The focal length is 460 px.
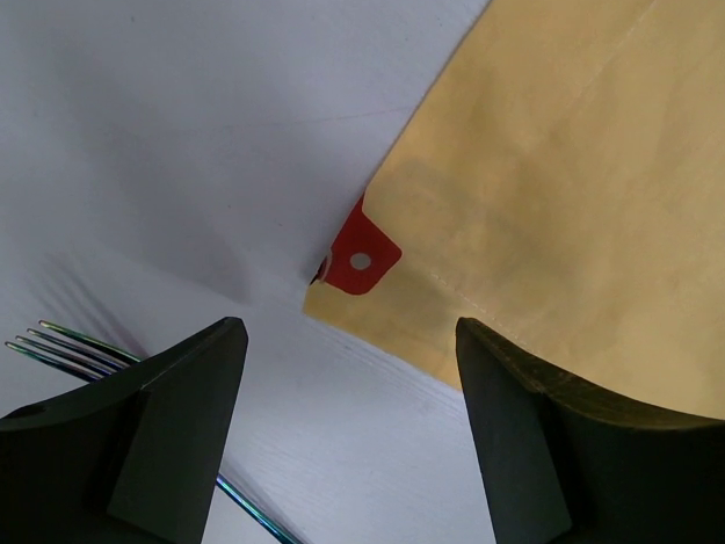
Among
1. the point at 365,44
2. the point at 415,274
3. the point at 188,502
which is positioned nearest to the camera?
the point at 188,502

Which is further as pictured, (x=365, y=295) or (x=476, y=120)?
(x=365, y=295)

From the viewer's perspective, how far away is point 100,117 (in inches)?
5.29

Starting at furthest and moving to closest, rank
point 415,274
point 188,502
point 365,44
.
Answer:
point 415,274 → point 365,44 → point 188,502

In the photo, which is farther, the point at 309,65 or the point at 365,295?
the point at 365,295

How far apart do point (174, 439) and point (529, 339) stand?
11.8cm

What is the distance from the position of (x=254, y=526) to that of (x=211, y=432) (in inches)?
4.78

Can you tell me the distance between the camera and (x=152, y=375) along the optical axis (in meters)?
0.09

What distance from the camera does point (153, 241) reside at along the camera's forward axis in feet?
0.49

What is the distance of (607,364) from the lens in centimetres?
15.9

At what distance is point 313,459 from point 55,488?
141 millimetres

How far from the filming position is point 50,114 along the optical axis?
0.441 ft

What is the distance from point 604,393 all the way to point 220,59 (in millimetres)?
125

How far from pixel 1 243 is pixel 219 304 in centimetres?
7.5

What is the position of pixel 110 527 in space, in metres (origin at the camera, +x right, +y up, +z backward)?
(-0.042, -0.043, -0.075)

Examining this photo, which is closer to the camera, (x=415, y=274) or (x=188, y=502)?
(x=188, y=502)

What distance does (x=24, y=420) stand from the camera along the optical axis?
0.218 ft

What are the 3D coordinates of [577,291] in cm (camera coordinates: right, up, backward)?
(7.1, -0.7, -14.9)

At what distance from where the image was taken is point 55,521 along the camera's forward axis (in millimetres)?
64

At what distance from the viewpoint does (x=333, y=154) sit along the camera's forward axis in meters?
0.14

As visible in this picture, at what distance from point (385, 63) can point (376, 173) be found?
0.101 ft

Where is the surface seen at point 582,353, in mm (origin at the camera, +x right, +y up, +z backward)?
(78, -29, -158)

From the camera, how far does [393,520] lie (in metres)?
0.21
